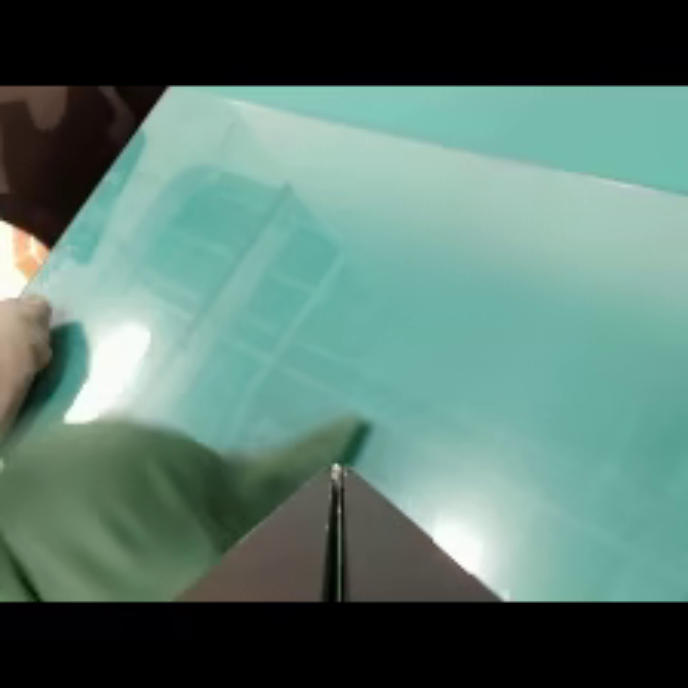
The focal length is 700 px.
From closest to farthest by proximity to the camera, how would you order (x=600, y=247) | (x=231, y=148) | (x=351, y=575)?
1. (x=351, y=575)
2. (x=600, y=247)
3. (x=231, y=148)

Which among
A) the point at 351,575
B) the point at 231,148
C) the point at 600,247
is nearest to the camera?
the point at 351,575

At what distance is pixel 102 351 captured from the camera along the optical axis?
0.85 meters

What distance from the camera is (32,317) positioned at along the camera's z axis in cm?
84.7

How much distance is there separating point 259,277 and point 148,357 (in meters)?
0.16

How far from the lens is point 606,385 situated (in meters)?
0.57

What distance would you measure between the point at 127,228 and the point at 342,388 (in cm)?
41.7

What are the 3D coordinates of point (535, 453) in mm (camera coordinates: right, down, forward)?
(194, 58, 576)

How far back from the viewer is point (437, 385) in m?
0.64

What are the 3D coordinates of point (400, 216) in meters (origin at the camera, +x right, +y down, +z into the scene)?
(0.107, -0.174, 0.737)

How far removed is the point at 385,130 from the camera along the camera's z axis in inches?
31.37

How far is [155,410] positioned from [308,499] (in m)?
0.65

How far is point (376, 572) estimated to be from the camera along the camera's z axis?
0.11m

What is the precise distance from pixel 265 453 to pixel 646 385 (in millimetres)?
340

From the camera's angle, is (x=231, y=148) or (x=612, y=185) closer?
(x=612, y=185)

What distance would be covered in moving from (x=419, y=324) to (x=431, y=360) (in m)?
0.04

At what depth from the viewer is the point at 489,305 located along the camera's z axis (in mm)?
650

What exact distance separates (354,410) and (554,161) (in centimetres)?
31.0

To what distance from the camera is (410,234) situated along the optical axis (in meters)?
0.72

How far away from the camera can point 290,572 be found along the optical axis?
11.2 cm

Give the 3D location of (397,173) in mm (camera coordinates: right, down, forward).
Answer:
(107, -226, 762)

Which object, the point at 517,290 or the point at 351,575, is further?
the point at 517,290
